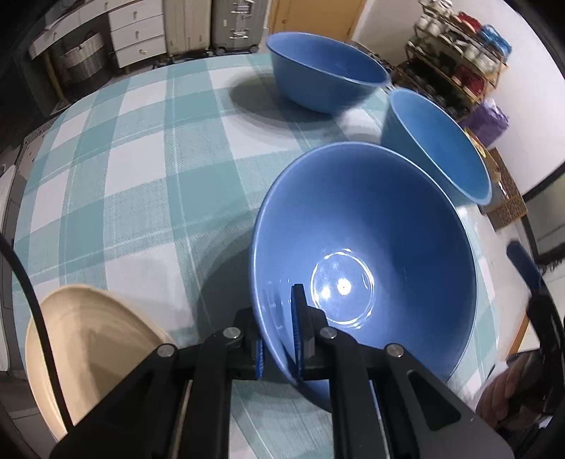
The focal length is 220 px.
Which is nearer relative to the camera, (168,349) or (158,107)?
(168,349)

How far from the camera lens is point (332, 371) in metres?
0.062

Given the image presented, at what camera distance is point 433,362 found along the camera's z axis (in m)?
0.104

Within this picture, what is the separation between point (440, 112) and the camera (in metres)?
0.206

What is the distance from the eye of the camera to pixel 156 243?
173 mm

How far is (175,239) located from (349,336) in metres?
0.162

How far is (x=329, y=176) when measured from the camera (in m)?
0.141

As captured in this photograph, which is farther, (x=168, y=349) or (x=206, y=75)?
(x=206, y=75)

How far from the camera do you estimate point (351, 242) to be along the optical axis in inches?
6.83

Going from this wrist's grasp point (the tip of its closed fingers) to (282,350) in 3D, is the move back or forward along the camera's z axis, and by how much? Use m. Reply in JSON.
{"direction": "back", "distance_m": 0.049}

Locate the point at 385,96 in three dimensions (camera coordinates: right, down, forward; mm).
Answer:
(218, -290, 347)

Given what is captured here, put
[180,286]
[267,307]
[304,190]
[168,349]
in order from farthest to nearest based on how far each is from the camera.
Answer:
[180,286] > [304,190] > [267,307] > [168,349]

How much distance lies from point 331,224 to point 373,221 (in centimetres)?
3.8

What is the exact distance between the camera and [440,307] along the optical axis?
13.3 cm

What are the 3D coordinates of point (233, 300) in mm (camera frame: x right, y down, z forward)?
(-38, 53, 168)

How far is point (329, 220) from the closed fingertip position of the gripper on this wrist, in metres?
0.068

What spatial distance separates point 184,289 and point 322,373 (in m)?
0.136

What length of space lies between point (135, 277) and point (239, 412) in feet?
0.477

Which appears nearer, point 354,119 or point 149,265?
point 149,265

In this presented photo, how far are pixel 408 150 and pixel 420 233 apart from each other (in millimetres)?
75

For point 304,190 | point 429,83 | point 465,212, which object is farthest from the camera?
point 429,83

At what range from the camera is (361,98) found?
0.710 ft

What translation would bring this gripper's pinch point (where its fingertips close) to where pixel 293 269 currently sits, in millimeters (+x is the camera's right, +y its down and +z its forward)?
(9, -12, 17)

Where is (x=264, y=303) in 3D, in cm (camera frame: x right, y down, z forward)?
(-0.7, 2.8, 8.8)

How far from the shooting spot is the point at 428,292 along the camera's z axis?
147mm

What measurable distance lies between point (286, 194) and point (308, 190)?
0.022m

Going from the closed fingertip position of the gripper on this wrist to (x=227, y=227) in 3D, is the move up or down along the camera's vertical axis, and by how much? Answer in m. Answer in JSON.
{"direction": "up", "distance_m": 0.042}
